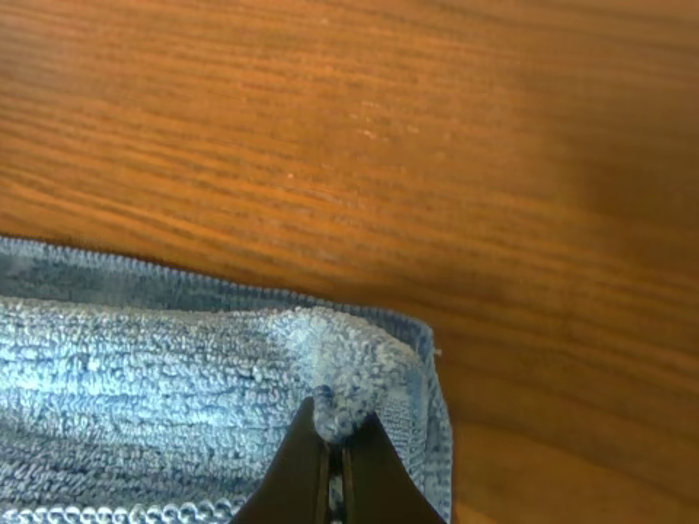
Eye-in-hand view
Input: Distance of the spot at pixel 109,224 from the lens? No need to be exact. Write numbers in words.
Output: Seventeen centimetres.
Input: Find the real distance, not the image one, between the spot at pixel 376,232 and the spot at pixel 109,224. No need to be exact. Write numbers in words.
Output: Ten centimetres.
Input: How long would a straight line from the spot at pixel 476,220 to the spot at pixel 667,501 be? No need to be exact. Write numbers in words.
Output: Ten centimetres.
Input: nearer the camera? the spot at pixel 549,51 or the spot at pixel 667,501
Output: The spot at pixel 667,501.
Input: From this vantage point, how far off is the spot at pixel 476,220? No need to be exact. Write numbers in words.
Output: Sixteen centimetres.
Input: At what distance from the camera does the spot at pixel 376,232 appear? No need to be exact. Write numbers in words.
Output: Sixteen centimetres.
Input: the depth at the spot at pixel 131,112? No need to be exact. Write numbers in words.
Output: Eighteen centimetres.
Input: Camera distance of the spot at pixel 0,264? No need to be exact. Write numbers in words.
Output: Seventeen centimetres.
